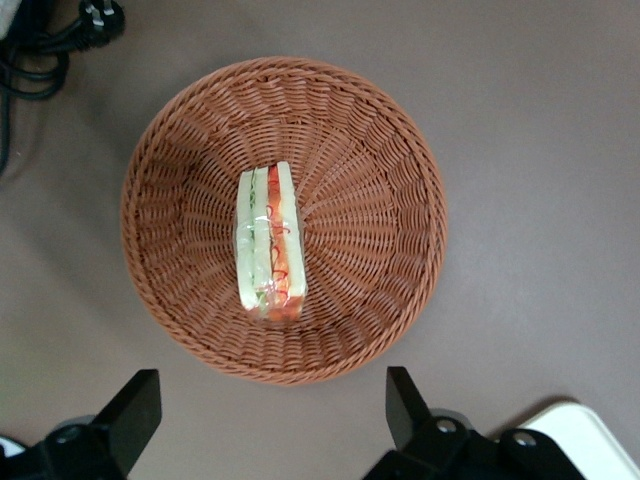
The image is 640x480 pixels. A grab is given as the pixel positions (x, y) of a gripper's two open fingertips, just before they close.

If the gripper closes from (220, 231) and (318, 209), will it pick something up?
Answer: Yes

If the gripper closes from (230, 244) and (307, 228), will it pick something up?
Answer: Yes

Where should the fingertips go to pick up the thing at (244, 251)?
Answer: [[225, 249], [313, 235]]

